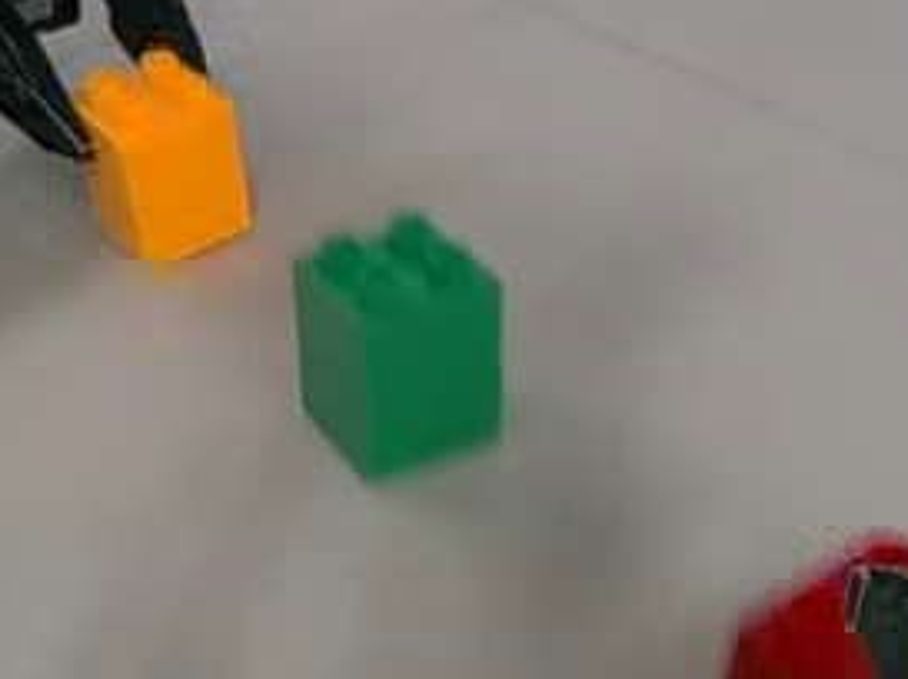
[request] Grasp planning: width of the green cube seen at (x=400, y=307)? [centimetres]
[reply] 4.0 cm
[request] The green cube seen at (x=400, y=307) and the orange-yellow cube seen at (x=171, y=178): which one is nearer to the camera?
[reply] the green cube
[request] For the log: distance between the green cube seen at (x=400, y=307) and the orange-yellow cube seen at (x=171, y=178)? [centimetres]
[reply] 11.2 cm
